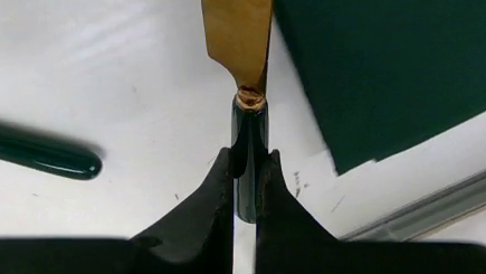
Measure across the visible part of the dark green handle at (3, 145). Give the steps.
Real span: about 1.5 cm
Edge pixels: (0, 158), (8, 126)
Span in the image = sqrt((8 - 0)^2 + (158 - 126)^2) = 33 px
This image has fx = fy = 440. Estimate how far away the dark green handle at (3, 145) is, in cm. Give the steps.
Distance from the camera = focal length * real span / span in the image = 440 * 1.5 / 33 = 20.0 cm
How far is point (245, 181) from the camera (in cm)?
11.4
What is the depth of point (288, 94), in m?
0.23
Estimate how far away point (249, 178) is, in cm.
11.6
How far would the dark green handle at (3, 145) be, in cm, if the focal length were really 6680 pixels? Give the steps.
Distance from the camera = focal length * real span / span in the image = 6680 * 1.5 / 33 = 303.6 cm
